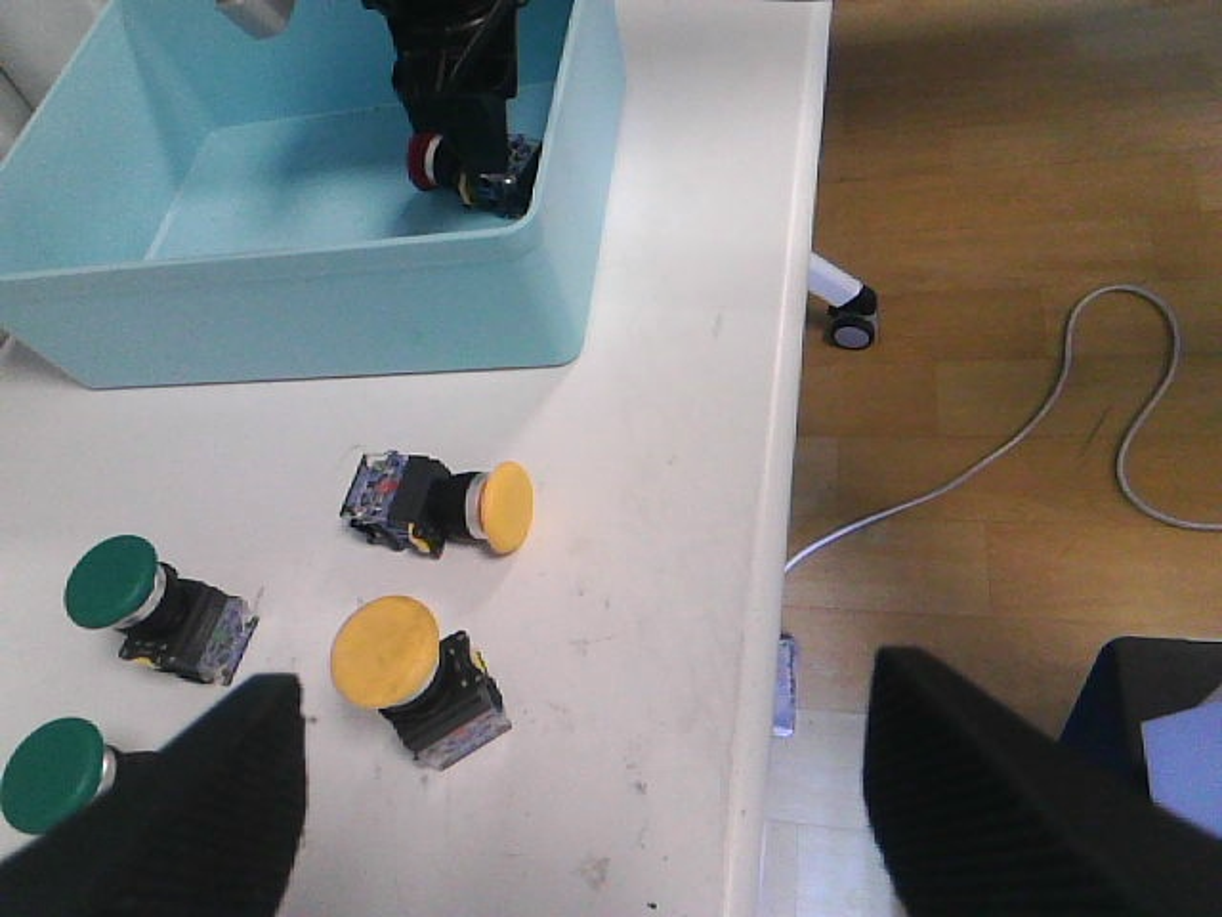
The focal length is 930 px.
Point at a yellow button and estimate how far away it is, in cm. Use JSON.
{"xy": [388, 648], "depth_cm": 31.0}
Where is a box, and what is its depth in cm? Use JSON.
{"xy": [214, 218], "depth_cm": 56.2}
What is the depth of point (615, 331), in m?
0.45
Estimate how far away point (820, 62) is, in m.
0.52
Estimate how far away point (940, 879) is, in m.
0.09
